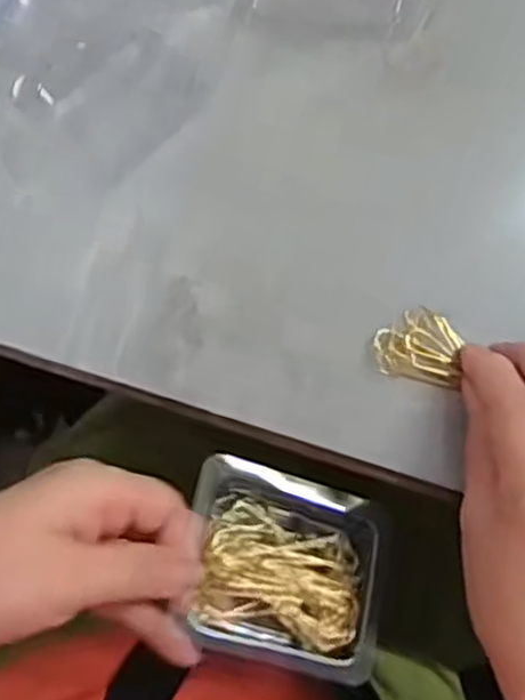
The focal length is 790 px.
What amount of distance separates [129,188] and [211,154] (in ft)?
0.143

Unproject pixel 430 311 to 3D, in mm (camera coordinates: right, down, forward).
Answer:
(77, -19, 370)

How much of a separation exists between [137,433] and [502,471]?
0.297 meters

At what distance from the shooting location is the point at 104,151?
37.6 centimetres

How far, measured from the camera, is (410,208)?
0.382m

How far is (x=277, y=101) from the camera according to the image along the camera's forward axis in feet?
1.256

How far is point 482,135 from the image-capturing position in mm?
383

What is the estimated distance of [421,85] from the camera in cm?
38.5

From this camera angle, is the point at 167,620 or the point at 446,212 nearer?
the point at 167,620

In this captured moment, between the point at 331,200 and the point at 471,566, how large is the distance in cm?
17.2

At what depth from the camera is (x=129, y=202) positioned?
0.373 metres

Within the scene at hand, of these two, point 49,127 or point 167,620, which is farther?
point 49,127

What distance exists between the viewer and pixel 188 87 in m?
0.382

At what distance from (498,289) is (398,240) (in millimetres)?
51

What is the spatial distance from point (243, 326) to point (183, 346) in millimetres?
29

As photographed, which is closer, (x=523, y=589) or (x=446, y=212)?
(x=523, y=589)

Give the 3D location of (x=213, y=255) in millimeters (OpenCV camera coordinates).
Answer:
(-23, -46, 371)

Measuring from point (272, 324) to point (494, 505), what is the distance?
0.119 m

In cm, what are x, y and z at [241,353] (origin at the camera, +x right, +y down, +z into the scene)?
(-1.0, 0.0, 36.2)

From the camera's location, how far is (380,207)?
38.2 cm

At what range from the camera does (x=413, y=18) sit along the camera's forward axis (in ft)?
1.270
